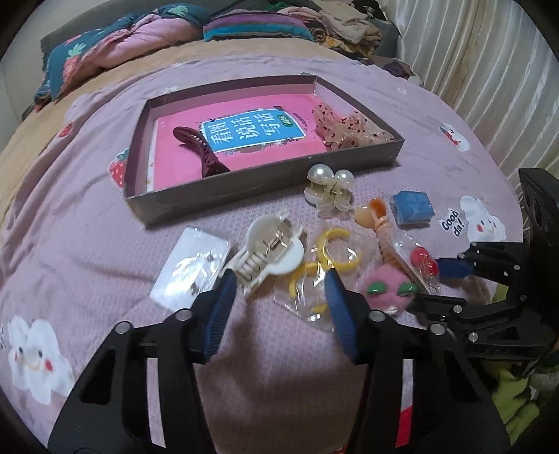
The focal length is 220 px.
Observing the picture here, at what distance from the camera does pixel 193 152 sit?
0.225m

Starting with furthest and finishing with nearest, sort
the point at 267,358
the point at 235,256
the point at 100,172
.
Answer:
1. the point at 100,172
2. the point at 235,256
3. the point at 267,358

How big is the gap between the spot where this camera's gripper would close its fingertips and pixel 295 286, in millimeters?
24

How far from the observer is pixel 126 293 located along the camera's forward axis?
13.0cm

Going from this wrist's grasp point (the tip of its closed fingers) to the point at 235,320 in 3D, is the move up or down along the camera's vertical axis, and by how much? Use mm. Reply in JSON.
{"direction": "down", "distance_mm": 32}

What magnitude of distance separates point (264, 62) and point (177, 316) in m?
0.603

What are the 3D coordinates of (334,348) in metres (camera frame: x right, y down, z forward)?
(0.038, 0.086, 0.126)

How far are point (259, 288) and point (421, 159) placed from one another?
0.293m

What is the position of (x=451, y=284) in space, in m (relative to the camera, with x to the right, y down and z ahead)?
(0.172, 0.062, 0.158)

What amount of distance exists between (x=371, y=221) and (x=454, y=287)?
0.117 m

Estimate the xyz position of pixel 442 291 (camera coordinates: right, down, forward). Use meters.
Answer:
(0.154, 0.065, 0.153)

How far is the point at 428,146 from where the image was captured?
29.1 centimetres

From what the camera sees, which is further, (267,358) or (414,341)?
(267,358)

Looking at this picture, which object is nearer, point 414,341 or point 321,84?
point 414,341

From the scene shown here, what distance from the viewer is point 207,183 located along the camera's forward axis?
0.523ft

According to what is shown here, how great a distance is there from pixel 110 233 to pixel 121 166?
9.7 cm

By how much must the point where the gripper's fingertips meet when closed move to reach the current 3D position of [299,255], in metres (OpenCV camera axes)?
(0.014, -0.013, 0.010)

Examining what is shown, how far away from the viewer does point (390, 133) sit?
23.7cm

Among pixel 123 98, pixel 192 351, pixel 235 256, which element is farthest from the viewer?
pixel 123 98

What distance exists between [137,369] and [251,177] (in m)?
0.154

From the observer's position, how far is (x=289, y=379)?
0.368ft

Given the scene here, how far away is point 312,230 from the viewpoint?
180 mm

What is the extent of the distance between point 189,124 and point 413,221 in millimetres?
307

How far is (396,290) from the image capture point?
125mm

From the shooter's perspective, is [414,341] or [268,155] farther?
[268,155]

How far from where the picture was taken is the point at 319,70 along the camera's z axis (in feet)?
1.428

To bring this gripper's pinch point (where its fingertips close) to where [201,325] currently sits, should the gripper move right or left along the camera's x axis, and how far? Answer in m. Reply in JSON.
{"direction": "left", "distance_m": 0.030}
